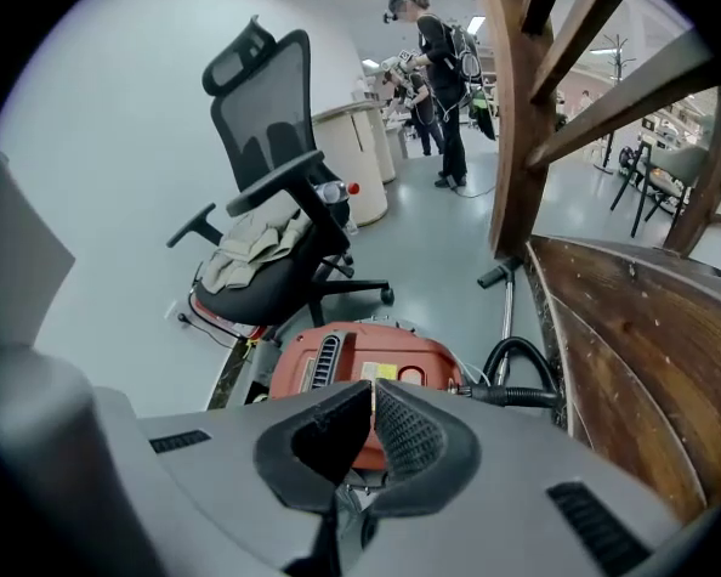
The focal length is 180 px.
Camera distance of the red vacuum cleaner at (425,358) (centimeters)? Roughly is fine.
24 centimeters
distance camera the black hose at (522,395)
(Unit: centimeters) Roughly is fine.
26 centimeters
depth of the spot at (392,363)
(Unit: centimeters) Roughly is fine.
24 centimeters
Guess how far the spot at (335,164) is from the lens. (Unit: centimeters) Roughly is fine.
97 centimeters
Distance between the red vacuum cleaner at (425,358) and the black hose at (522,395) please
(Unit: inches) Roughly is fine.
10 inches
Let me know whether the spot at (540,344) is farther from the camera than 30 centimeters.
yes
